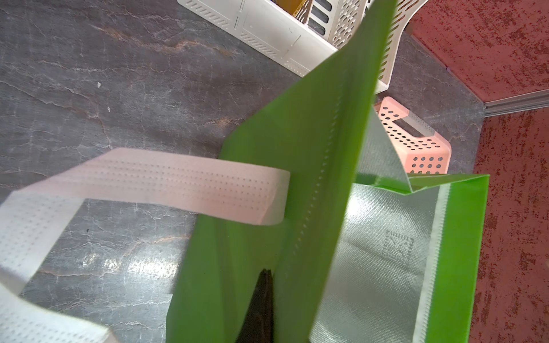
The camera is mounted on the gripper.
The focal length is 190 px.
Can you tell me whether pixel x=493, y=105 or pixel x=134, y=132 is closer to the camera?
pixel x=134, y=132
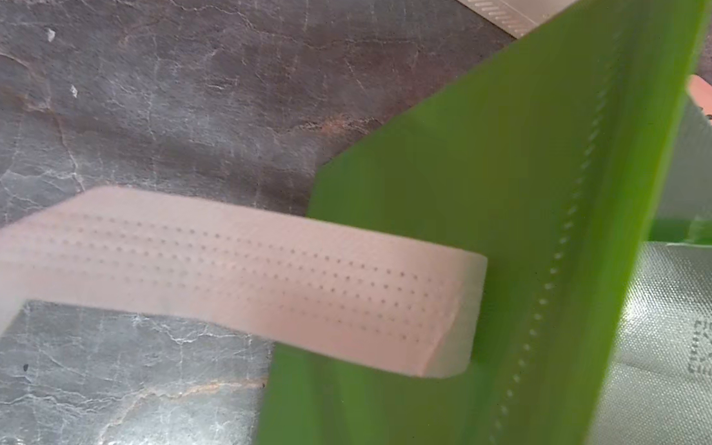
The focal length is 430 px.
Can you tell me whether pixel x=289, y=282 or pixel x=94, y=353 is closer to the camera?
pixel x=289, y=282
